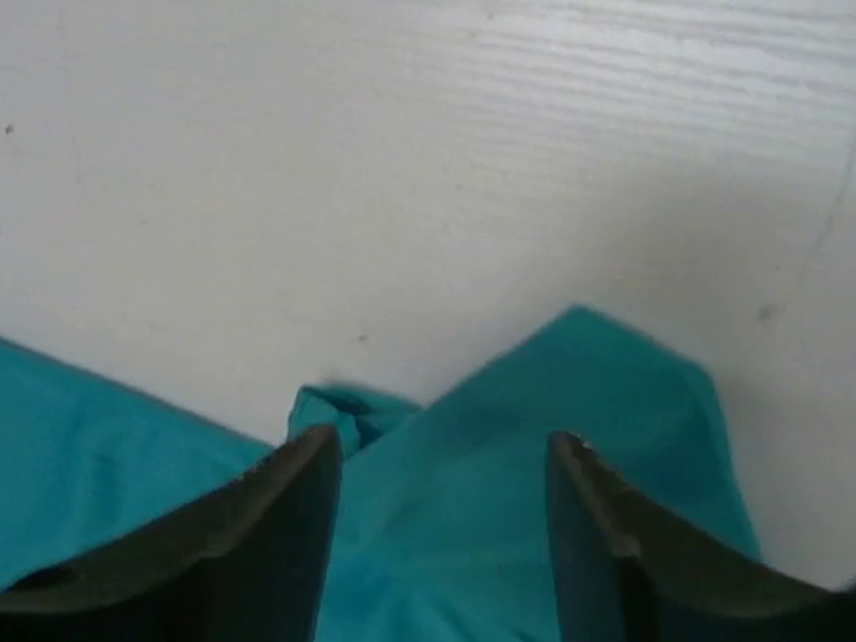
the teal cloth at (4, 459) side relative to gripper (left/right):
Left.
